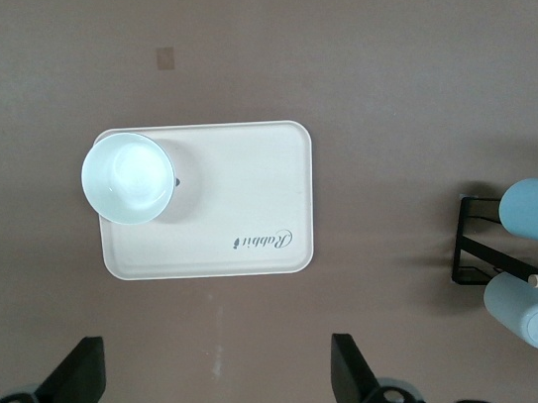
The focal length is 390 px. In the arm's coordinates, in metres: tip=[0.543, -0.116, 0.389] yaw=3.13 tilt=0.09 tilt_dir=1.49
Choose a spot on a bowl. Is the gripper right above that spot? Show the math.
Bowl: at (127, 177)
Where the gripper would land: (238, 192)
Gap right in the image ≈ -0.155 m
Gap up in the image ≈ 0.025 m
Image right, in the arm's axes = (cos(yaw), sin(yaw)) = (cos(3.13), sin(3.13)) = (-1.000, 0.012)
Image up, in the arm's axes = (-sin(yaw), cos(yaw)) = (-0.012, -1.000)
Move = gap right · image right + gap up · image up = -0.155 · (-1.000, 0.012) + 0.025 · (-0.012, -1.000) = (0.155, -0.027) m
Target = tip + move = (0.543, -0.116) + (0.155, -0.027) = (0.698, -0.143) m
Distance to move = √(0.155² + (-0.027)²) = 0.157 m
Lined up (within 0.02 m)? 0.157 ≥ 0.02, so no
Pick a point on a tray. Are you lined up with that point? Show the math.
Tray: at (242, 204)
Where the gripper would land: (238, 192)
Gap right in the image ≈ 0.005 m
Gap up in the image ≈ -0.019 m
Image right, in the arm's axes = (cos(yaw), sin(yaw)) = (cos(3.13), sin(3.13)) = (-1.000, 0.012)
Image up, in the arm's axes = (-sin(yaw), cos(yaw)) = (-0.012, -1.000)
Move = gap right · image right + gap up · image up = 0.005 · (-1.000, 0.012) + (-0.019) · (-0.012, -1.000) = (-0.005, 0.019) m
Target = tip + move = (0.543, -0.116) + (-0.005, 0.019) = (0.538, -0.097) m
Distance to move = √((-0.005)² + 0.019²) = 0.01965 m
Lined up (within 0.02 m)? 0.01965 < 0.02, so yes
